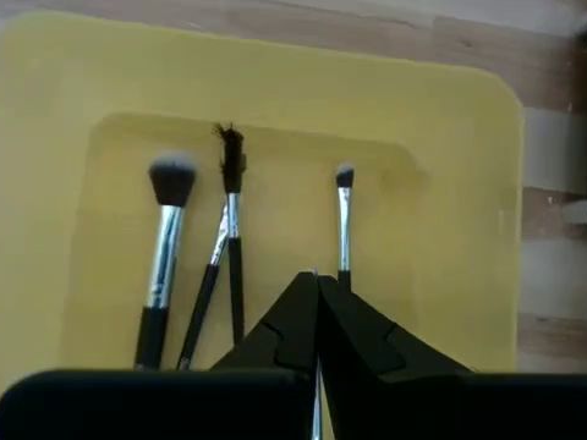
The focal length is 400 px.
Question: From the small flat-tipped brush seen at (344, 220), how far is the fluffy pale-tipped brush seen at (163, 249)? (Unit: millimetres) Digits only.
Answer: 90

Question: Camera-to-small flat-tipped brush seen at (344, 220) range? (Unit: millimetres) Digits only.
Answer: 201

Question: In terms of distance to the camera, which is greater: the fluffy pale-tipped brush seen at (163, 249) or point (432, 48)?
Answer: point (432, 48)

Question: distance camera the dark-tipped brush seen at (232, 214)
(Unit: millimetres) Digits only.
Answer: 193

Question: distance from camera to point (394, 264)? (Unit: millimetres) Digits only.
Answer: 204

Question: distance camera point (453, 113)
(Unit: millimetres) Digits only.
Answer: 214

Question: What is the depth value of point (0, 263)? (Unit: millimetres) Digits only.
Answer: 183

Question: need distance the dark-tipped brush seen at (232, 214) to point (453, 113)
(Unit: millimetres) Digits only.
Answer: 129

